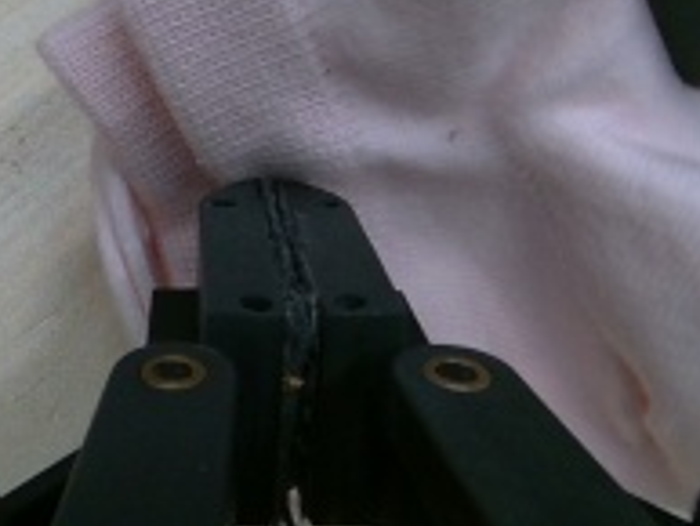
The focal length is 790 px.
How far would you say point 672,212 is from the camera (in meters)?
0.089

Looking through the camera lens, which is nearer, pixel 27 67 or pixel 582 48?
pixel 582 48

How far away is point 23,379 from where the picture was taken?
109 millimetres

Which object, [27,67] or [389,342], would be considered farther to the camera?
[27,67]

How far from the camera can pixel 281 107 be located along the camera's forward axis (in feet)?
0.309

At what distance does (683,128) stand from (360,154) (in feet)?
0.120

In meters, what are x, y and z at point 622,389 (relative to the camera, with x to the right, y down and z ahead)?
(0.032, 0.015, 0.103)

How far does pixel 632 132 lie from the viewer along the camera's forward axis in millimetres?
96

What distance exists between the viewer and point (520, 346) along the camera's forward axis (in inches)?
4.09

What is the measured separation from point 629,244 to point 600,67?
22mm

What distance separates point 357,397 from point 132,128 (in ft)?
0.163

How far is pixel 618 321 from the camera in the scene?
9.5 centimetres

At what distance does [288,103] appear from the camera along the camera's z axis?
94 millimetres

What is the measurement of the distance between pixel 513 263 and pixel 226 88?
0.041m

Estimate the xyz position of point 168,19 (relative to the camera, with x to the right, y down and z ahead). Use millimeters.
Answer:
(-21, -29, 89)

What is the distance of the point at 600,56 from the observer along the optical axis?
97mm

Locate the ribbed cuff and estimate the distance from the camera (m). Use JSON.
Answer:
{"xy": [201, 48], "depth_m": 0.091}

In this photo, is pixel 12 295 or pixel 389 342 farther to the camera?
pixel 12 295
